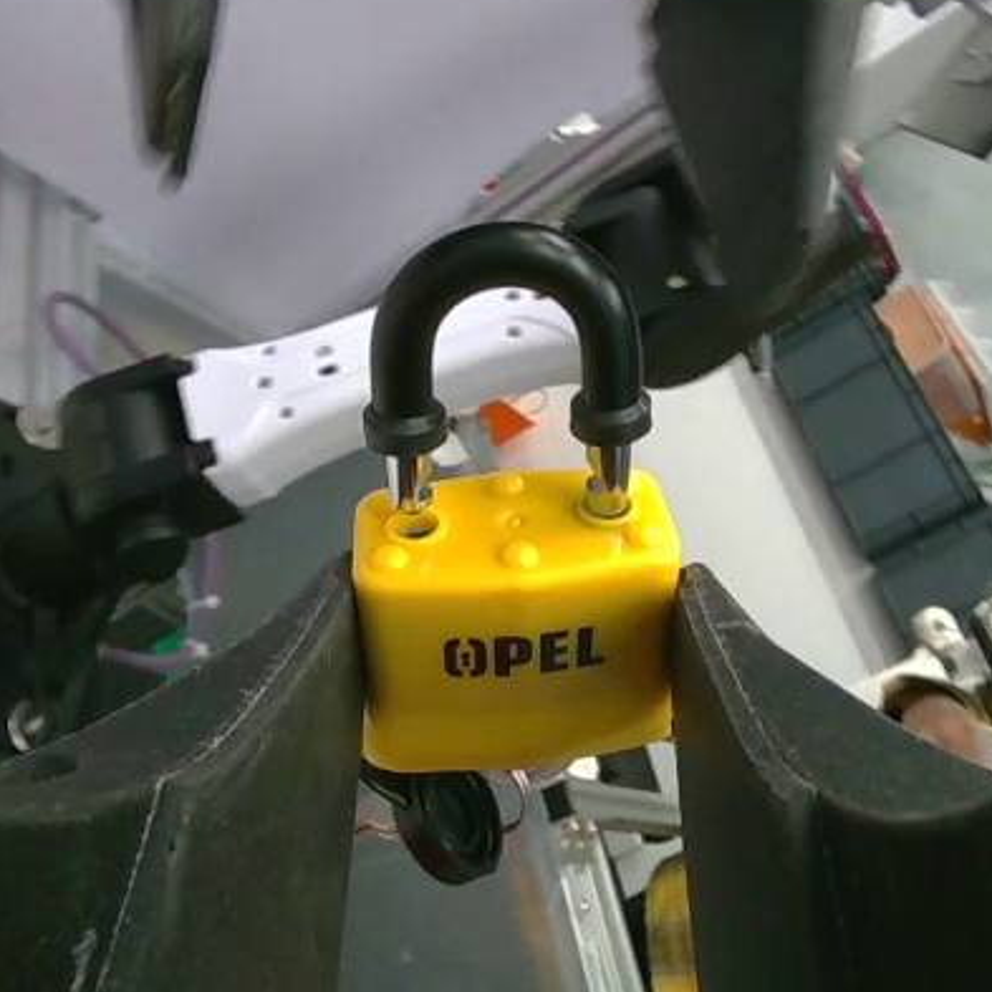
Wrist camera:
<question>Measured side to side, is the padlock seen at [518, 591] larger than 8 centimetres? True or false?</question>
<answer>False.</answer>
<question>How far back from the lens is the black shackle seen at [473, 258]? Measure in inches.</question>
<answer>Around 4.4 inches.</answer>
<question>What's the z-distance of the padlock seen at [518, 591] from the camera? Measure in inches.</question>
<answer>Around 4.9 inches.</answer>
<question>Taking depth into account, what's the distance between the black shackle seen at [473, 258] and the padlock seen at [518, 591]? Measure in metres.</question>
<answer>Around 0.042 metres.</answer>
